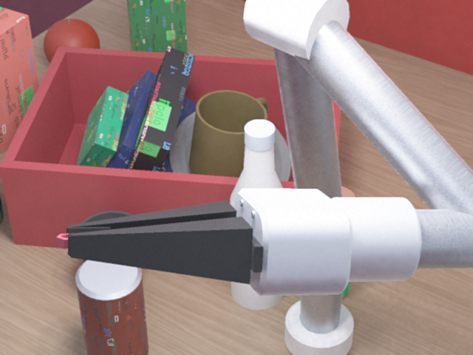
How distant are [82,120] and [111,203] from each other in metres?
0.277

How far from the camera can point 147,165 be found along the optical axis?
1.108m

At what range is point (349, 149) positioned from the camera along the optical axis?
4.345ft

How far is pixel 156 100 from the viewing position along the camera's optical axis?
112.3 centimetres

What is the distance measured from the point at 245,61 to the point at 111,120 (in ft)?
0.689

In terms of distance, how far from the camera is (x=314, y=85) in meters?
0.779

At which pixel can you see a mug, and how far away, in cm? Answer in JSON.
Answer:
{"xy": [217, 143], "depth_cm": 112.5}

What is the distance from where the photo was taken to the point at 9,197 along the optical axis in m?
1.131

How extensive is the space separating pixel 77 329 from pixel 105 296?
145 mm

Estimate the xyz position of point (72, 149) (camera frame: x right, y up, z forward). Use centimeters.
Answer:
(-22.3, 3.8, 132.0)

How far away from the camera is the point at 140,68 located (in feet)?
4.247

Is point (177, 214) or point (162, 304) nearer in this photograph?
point (177, 214)

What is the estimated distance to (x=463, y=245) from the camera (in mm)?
690

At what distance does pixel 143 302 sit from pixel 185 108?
362 millimetres

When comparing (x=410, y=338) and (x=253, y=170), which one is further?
(x=410, y=338)

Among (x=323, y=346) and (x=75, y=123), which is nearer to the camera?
(x=323, y=346)

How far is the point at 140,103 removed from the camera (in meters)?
1.220

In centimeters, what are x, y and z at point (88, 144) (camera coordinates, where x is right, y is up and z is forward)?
(-17.9, 4.0, 117.4)

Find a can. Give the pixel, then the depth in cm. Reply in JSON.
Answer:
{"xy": [112, 309], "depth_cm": 95.6}
